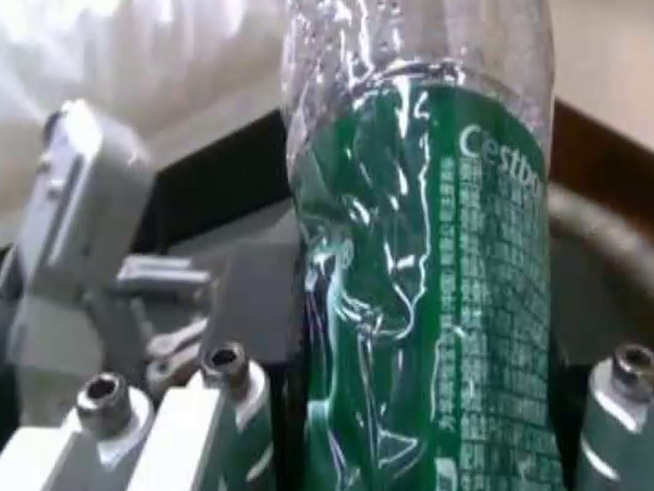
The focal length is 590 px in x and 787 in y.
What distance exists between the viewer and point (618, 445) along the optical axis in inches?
3.34

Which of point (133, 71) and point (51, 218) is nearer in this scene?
point (51, 218)

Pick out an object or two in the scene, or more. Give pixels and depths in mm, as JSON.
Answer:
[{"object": "bottle", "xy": [421, 209], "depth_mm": 94}]

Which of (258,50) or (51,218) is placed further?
(258,50)

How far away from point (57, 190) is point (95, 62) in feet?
1.737

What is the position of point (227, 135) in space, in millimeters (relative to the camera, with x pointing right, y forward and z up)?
(-132, 792, 110)

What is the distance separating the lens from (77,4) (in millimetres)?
691

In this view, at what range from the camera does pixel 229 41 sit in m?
0.730

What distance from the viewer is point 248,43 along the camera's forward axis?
2.416 feet

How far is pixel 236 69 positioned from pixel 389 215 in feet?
2.235

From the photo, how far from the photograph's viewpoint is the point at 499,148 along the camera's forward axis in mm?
98

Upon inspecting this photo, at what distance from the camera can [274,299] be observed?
0.103 m

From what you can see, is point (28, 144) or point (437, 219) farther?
point (28, 144)

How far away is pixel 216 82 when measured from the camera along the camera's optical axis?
74.6cm

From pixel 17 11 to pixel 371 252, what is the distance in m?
0.719

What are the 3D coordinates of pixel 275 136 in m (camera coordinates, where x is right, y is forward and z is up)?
(-0.072, 0.822, 0.113)

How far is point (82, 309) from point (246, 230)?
604 millimetres

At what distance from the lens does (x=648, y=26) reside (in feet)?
1.864
